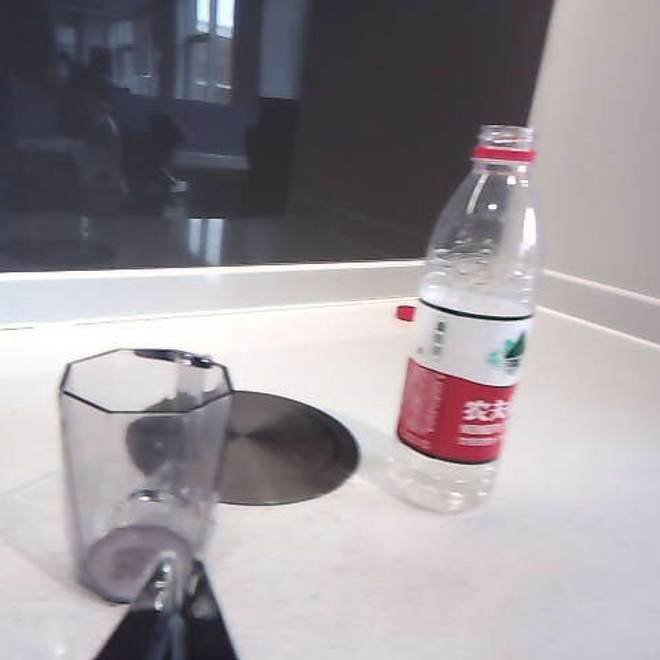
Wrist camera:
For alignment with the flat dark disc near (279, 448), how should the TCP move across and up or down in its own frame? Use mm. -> 33 mm to the right, then 208 mm down
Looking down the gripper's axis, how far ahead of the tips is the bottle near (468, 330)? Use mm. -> ~244 mm
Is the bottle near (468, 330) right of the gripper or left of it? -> right
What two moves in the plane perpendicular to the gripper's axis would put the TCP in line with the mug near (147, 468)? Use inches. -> 1.3 in to the left, then 4.0 in down
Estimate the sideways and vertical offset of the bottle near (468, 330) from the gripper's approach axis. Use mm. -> 133 mm to the right, then 90 mm down
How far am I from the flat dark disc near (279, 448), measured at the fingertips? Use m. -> ~0.353 m
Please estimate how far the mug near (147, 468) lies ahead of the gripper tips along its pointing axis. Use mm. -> ~141 mm
